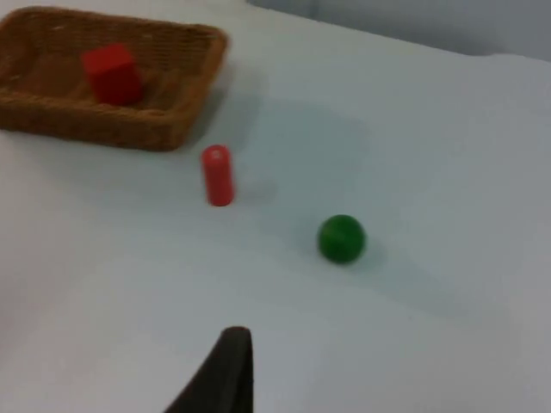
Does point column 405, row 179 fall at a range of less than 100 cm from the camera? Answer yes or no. Yes.
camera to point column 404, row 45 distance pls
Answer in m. It's 0.720 m away.
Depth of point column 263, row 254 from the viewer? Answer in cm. About 49.2 cm from the camera.
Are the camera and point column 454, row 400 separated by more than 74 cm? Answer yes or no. No.
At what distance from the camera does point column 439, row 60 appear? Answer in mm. The depth is 695 mm.
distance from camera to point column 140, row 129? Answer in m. Its depth is about 0.545 m.
